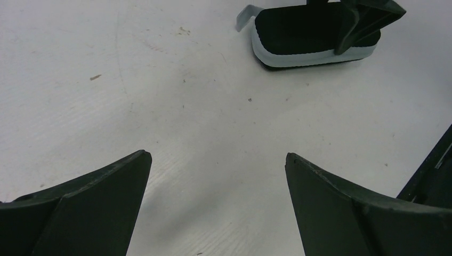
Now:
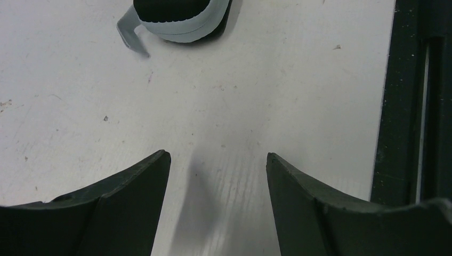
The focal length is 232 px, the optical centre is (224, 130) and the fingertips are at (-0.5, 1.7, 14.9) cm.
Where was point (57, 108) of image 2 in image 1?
[220, 65]
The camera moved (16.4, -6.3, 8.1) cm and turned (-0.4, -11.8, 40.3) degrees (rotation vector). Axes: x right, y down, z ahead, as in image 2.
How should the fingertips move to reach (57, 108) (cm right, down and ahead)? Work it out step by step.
Match in image 1: (220, 65)
Lens distortion: small
With the camera's turn undone = (220, 65) rotated by (0.4, 11.8, -40.3) degrees = (222, 65)
Parallax in x = 222 - 57 = 165 px
Pixels from centre = 222 - 224 = -2 px
Depth = (focal length * move right - pixels from centre * move ahead) / parallax = (232 * 16.4 - (-2) * 8.1) / 165 = (3804.8 - (-16.2)) / 165 = 3821 / 165 = 23.2 cm
Right of the camera: about -17.0 cm
Down from the camera: about -2.3 cm
From the fingertips = (right, down, depth) - fingertips = (-17.0, -2.3, 23.2) - (-0.5, 1.7, 14.9) = (-16.5, -4.0, 8.3) cm
Would the fingertips close on that exact spot? no
